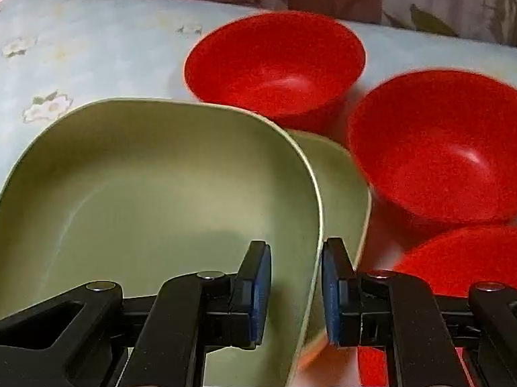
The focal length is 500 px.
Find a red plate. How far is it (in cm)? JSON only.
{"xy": [290, 66], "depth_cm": 36.5}
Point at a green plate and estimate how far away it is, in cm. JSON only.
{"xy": [137, 193], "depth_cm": 18.5}
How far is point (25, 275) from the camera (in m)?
0.163
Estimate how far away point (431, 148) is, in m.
0.306
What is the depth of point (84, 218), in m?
0.180
